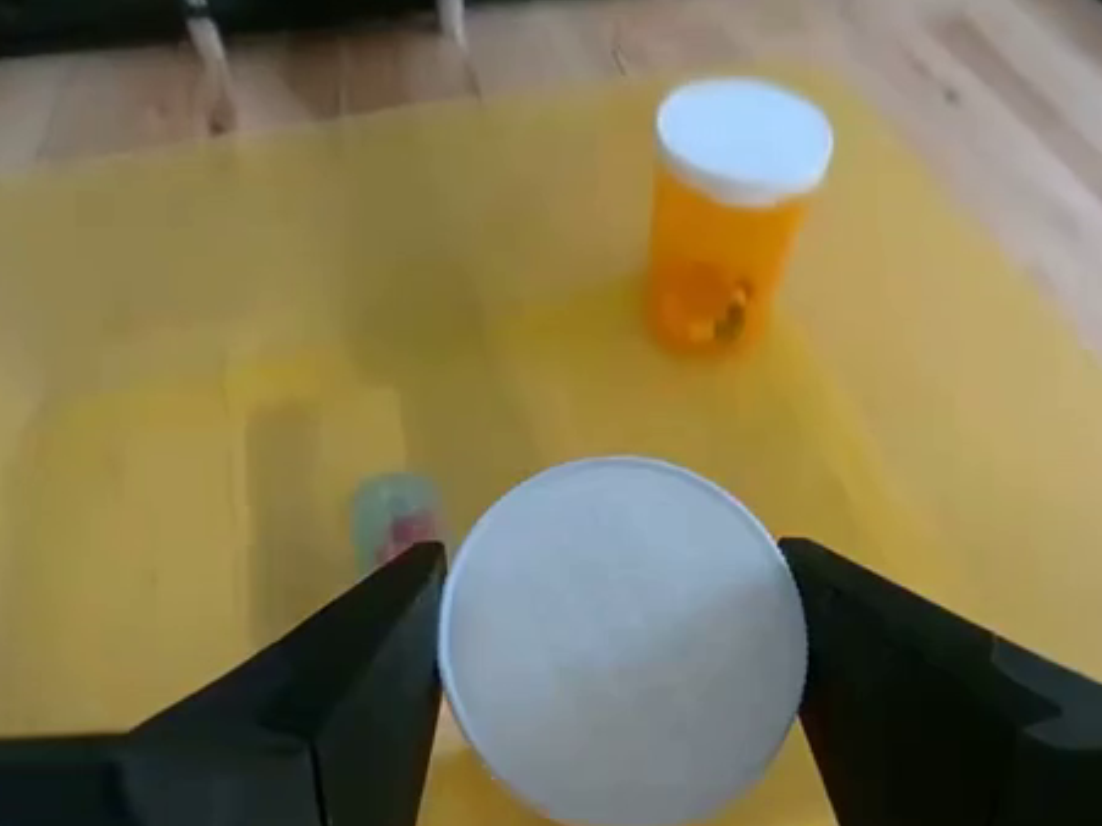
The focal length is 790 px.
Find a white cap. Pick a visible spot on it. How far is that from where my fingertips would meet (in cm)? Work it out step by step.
Where the fingertips would meet: pixel (622, 572), depth ≈ 10.9 cm
White cap: pixel (744, 135), depth ≈ 19.0 cm
Ahead = object depth - fingertip depth = 19.0 - 10.9 = 8.1 cm
Right of the fingertips ≈ 3.7 cm
Down from the fingertips ≈ -9.1 cm
Straight-line distance = √(ahead² + right² + down²) = √(8.1² + 3.7² + (-9.1)²) = 12.7 cm
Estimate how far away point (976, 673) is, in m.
0.067
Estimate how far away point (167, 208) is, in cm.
20.4
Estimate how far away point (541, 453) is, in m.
0.213
